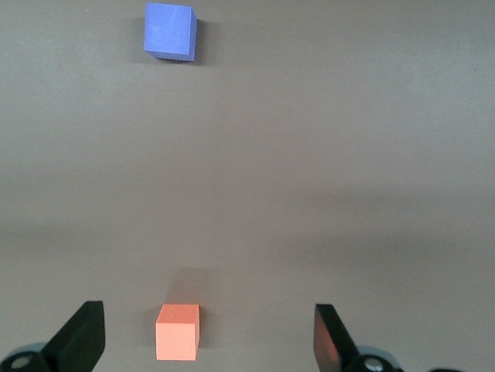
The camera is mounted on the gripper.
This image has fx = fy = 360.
right of the claw: the orange block at (176,324)?
Answer:
no
Tell me the distance from the viewpoint to the blue block at (171,23). Give it in inches.
Answer:
18.4 inches
The blue block at (171,23) sits on which side of the fingers, left or right?
Answer:
left
Robot self-check: advance 8 inches in gripper direction; still short of the orange block at (176,324)?
Answer:
yes
